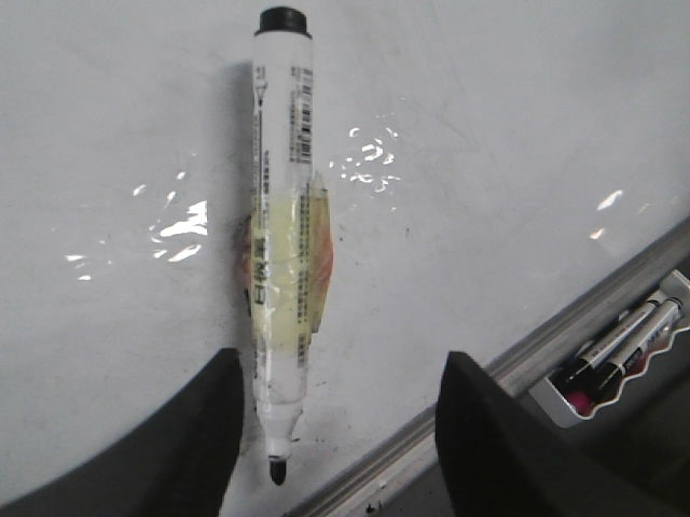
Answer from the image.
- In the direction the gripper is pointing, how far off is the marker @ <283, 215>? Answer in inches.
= 1.4
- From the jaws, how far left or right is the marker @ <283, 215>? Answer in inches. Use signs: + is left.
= 0.6
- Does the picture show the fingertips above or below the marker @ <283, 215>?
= below
